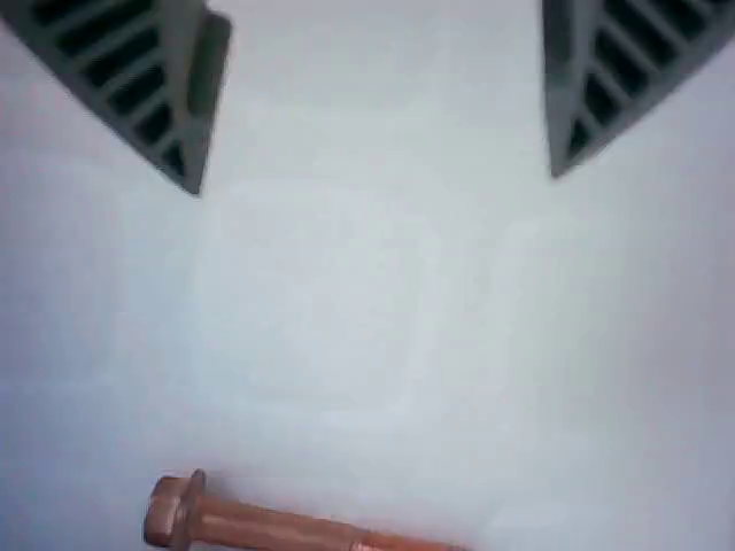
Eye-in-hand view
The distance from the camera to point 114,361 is 9 in.
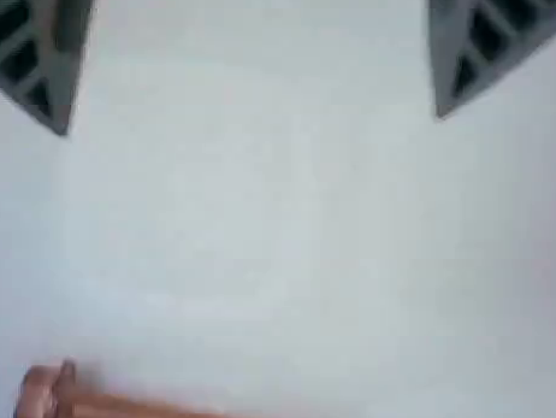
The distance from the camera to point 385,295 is 9 in.
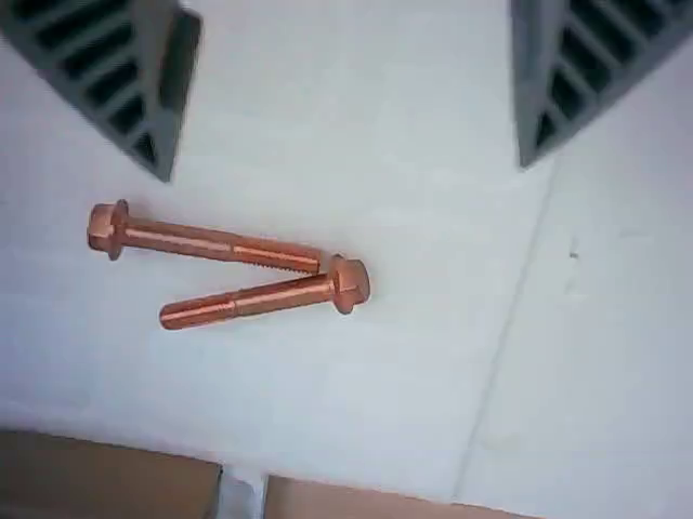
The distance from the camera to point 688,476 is 6 in.
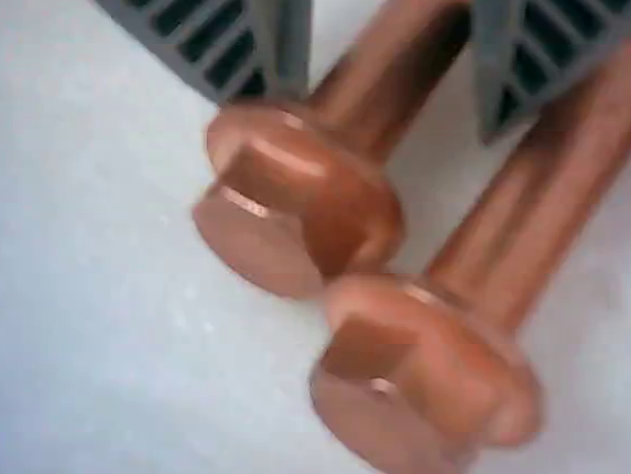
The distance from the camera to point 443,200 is 5 in.
